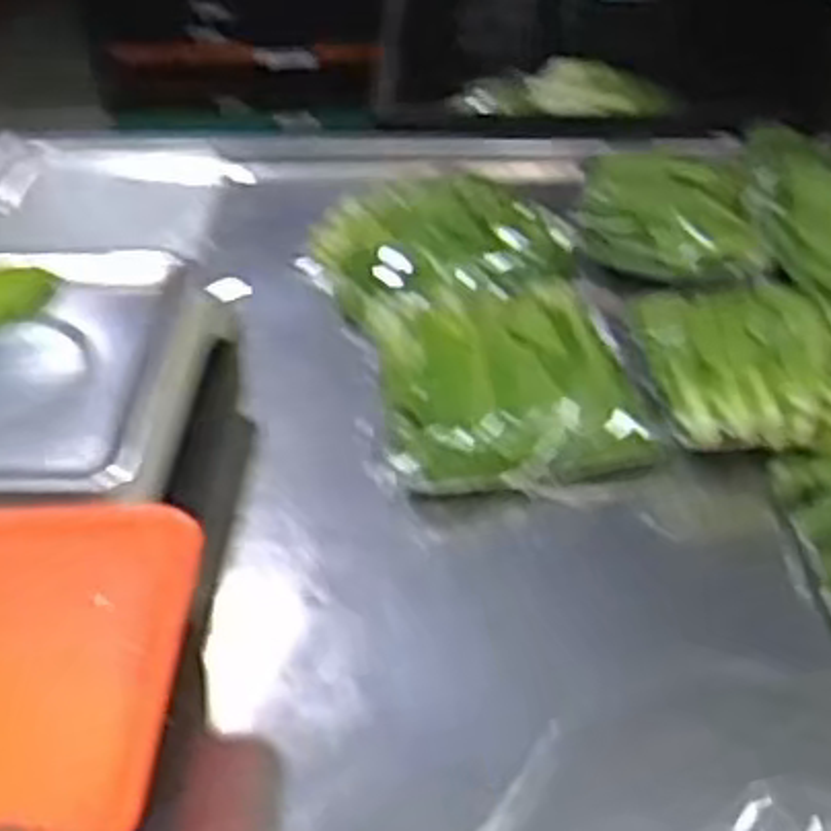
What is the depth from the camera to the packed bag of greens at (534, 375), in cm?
94.6
